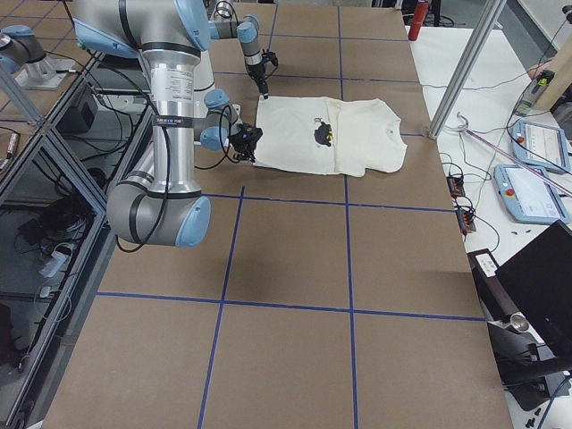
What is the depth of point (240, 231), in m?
1.170
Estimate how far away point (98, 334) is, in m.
0.969
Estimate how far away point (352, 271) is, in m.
1.085
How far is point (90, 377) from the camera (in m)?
0.906
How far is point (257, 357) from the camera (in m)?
0.933
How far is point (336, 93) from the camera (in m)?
1.633
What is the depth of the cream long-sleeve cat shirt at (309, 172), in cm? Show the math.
Endpoints: (255, 166), (363, 177)
True size ≈ 43.5 cm
Apparent size = √((363 − 255)² + (177 − 166)²) = 109 px
Focal length ≈ 330 px
Depth = focal length × true size / apparent size = 330 × 43.5 / 109 = 131.7 cm
